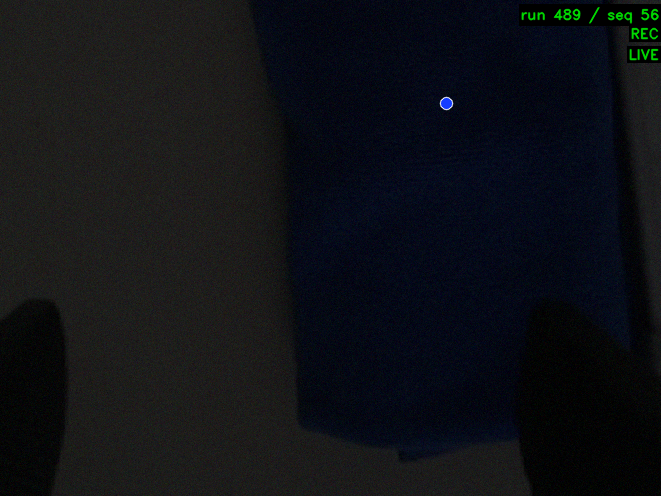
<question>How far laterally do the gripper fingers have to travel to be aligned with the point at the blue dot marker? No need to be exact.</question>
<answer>Right 3 cm.</answer>
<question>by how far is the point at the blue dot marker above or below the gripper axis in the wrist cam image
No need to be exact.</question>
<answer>Up 1 cm.</answer>
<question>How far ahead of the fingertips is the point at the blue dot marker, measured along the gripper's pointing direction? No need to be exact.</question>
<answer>Approx. 9 cm.</answer>
